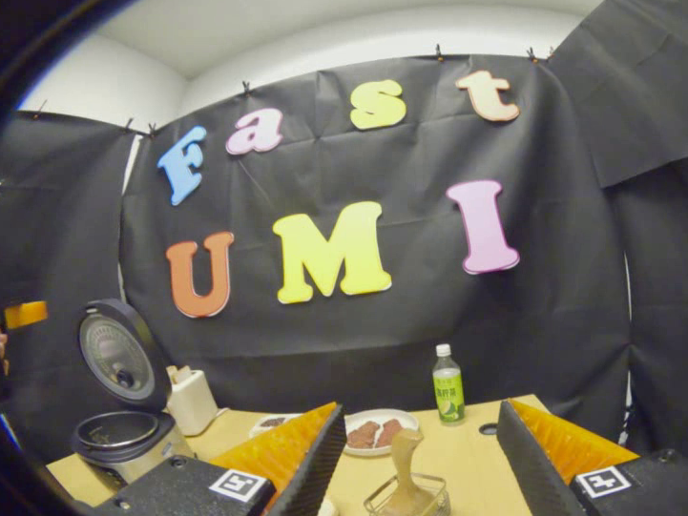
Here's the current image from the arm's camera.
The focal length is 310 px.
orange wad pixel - no orange wad in this image
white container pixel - <190, 402>
